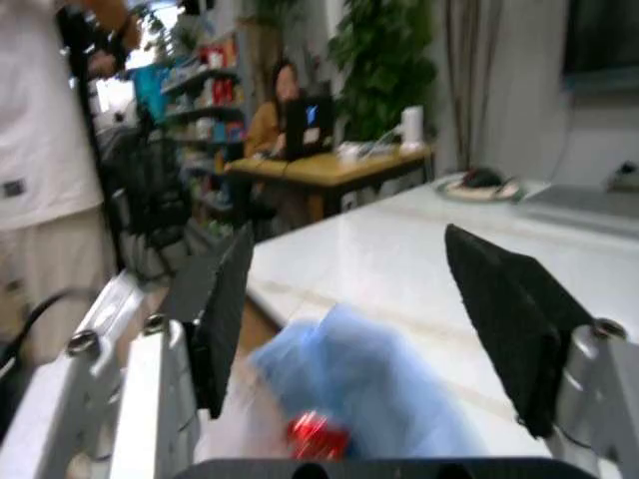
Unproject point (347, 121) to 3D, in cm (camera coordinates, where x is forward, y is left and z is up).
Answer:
(285.8, -28.8, 79.4)

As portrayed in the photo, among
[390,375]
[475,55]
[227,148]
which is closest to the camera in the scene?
[390,375]

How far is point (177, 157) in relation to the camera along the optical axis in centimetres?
356.9

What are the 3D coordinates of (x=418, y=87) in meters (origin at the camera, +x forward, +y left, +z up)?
(2.525, -0.811, 0.904)

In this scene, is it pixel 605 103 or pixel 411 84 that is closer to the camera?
pixel 605 103

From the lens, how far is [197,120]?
3435 mm

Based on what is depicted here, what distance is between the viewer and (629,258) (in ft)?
1.506

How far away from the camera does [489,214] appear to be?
680mm

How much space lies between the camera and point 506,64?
7.388ft

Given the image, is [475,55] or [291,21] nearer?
[475,55]

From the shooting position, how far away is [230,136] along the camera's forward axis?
2.865m

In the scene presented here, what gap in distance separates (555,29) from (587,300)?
2.230m

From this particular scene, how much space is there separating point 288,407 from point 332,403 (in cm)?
4.4

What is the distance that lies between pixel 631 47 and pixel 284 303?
7.217 feet

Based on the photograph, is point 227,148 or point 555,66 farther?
point 227,148

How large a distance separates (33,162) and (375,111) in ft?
7.115

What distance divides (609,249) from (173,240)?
126.09 inches

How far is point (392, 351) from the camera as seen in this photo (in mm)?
217

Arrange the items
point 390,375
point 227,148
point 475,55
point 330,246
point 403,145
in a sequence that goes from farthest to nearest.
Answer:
point 227,148
point 475,55
point 403,145
point 330,246
point 390,375

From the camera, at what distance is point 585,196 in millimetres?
647

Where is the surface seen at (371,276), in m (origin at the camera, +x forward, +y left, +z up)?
(0.511, -0.089, -0.042)

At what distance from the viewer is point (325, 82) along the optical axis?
318.5 cm

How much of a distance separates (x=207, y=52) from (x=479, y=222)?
2.717 meters
